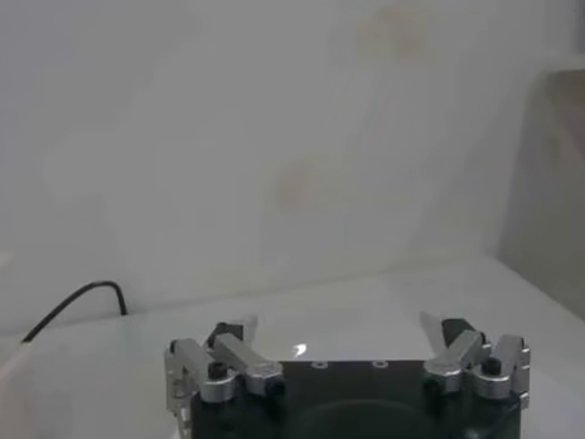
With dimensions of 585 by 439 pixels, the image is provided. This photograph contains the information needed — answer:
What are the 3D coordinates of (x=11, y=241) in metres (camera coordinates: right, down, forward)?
(-0.356, 0.028, 0.549)

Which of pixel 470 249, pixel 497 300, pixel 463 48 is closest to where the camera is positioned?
pixel 497 300

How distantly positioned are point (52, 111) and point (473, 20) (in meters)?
0.535

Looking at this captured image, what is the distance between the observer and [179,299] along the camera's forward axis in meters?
0.582

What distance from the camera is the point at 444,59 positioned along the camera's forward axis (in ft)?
1.741

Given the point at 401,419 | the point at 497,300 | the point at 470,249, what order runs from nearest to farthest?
the point at 401,419 → the point at 497,300 → the point at 470,249

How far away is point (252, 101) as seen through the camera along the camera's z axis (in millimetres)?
524

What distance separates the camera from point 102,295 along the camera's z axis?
0.572 metres

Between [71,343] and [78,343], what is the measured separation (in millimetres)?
11

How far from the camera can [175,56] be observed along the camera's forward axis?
50.5cm

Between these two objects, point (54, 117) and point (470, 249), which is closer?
point (54, 117)

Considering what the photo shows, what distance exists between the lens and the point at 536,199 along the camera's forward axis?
0.587m

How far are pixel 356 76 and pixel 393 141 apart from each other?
0.323 ft

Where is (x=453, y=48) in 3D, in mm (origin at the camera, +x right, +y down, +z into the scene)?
(209, -222, 528)

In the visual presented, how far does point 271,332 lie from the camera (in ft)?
1.584

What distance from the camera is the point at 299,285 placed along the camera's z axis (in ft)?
1.928

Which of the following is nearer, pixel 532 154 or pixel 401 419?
pixel 401 419

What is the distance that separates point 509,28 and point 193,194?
1.533 feet

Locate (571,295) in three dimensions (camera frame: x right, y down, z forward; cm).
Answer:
(44.7, 12.2, 62.9)

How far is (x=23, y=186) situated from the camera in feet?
1.763

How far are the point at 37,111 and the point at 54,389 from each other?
1.047 feet

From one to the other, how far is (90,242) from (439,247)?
478 mm

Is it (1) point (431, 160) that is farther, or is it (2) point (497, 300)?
(1) point (431, 160)
